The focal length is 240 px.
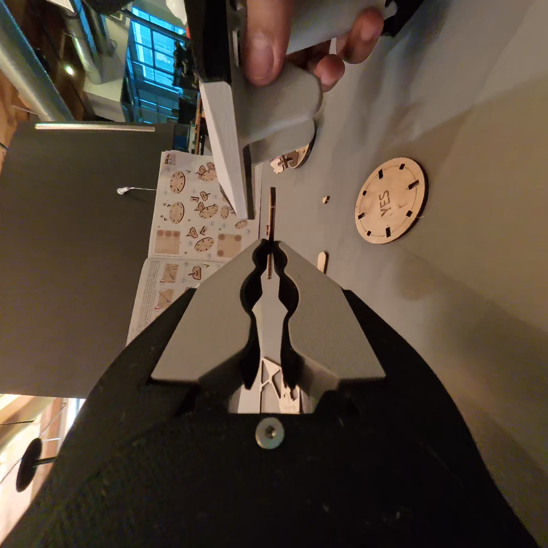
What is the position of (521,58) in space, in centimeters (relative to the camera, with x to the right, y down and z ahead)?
(10.1, -8.8, 9.5)

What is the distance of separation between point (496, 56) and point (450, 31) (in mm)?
37

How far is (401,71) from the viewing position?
0.494 ft

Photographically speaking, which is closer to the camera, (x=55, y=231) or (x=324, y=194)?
(x=324, y=194)

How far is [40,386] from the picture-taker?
37.7 cm

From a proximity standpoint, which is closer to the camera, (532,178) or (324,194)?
(532,178)

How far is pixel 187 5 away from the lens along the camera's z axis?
0.320 feet

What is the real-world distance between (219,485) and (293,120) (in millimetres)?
143

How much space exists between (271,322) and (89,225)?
0.35 meters

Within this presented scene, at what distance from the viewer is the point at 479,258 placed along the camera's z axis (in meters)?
0.10

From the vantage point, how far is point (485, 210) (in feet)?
0.34

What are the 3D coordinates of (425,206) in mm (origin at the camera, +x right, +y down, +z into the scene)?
(82, -37, 129)

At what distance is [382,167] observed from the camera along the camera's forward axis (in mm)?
156

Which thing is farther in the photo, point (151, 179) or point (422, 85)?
point (151, 179)

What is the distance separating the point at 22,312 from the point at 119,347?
16.9cm

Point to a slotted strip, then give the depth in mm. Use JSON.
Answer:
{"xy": [271, 217], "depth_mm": 136}

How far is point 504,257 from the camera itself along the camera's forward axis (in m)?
0.10

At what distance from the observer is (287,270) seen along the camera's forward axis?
10.8cm

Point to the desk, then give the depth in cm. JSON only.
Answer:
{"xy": [454, 323], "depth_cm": 11.2}
